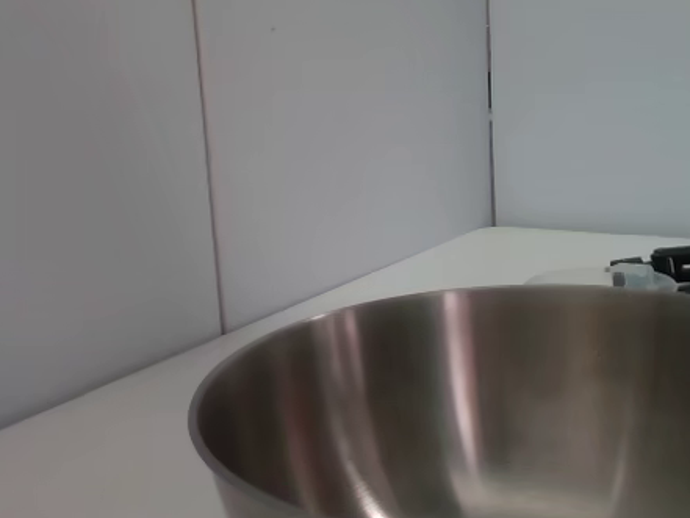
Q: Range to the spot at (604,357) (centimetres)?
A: 39.1
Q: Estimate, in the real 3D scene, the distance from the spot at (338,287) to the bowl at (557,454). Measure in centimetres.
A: 40.3
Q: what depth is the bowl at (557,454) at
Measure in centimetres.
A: 39.4
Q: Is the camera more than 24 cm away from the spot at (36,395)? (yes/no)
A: yes
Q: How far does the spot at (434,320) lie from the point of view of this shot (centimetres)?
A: 40.1
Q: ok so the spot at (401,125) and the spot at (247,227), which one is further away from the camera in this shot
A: spot at (401,125)
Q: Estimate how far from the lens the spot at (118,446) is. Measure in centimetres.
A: 50.3
